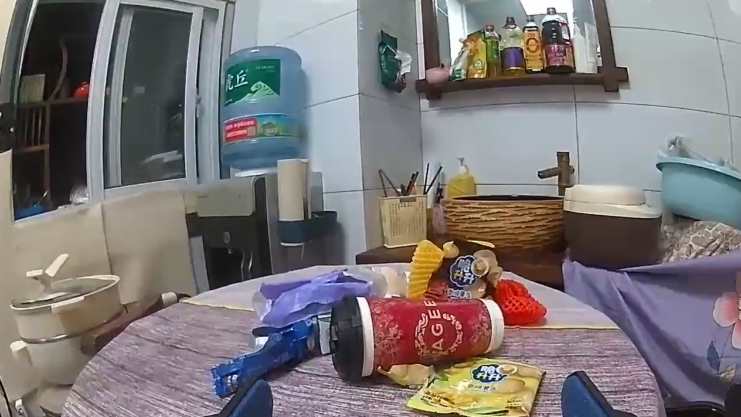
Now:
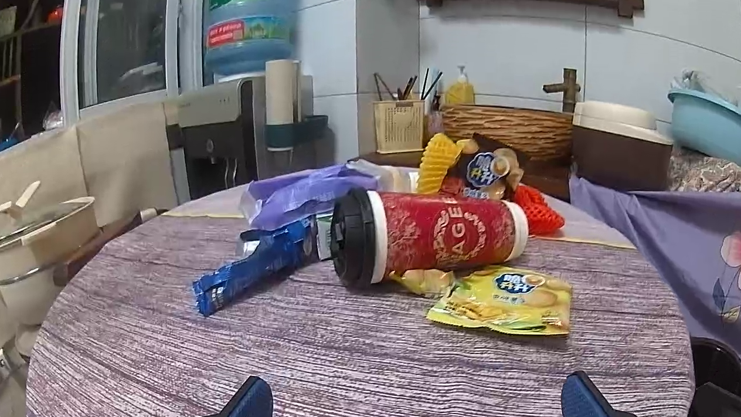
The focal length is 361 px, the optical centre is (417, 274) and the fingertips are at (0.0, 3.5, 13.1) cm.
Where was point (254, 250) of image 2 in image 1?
[264, 344]
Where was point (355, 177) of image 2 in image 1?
[351, 283]
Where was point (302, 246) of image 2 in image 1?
[306, 342]
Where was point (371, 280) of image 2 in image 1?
[362, 374]
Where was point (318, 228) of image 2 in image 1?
[319, 327]
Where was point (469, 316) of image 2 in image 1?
[442, 404]
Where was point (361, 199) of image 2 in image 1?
[352, 306]
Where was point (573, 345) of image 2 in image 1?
out of view
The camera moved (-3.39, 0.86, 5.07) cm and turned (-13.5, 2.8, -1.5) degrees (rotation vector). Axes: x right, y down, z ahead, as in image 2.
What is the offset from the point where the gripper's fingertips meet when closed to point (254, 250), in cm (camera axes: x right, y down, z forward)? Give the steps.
In image 1: (264, 344)
Lens distortion: small
With the camera's turn undone = (264, 344) rotated by (13.5, -2.8, 1.5) degrees = (245, 254)
Parallax in x = 245 - 254 = -9 px, too small to triangulate
Depth ~ 31.0 cm
Right of the camera ~ -15.1 cm
Down from the camera ~ -2.3 cm
From the fingertips = (right, down, depth) - fingertips = (-15.1, -2.3, 31.0) - (0.0, 3.5, 13.1) = (-15.1, -5.8, 17.9) cm
Between the fingers? no
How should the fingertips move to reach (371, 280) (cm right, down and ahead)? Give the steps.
In image 1: (362, 374)
Lens distortion: too large to triangulate
Depth ~ 29.9 cm
Right of the camera = (x - centre x) * depth / focal length = (371 - 417) * 29.9 / 361 = -3.8 cm
Down from the camera = (y - centre y) * depth / focal length = (280 - 274) * 29.9 / 361 = 0.5 cm
From the fingertips = (right, down, depth) - fingertips = (-3.8, 0.5, 29.9) - (0.0, 3.5, 13.1) = (-3.8, -3.0, 16.8) cm
Between the fingers? no
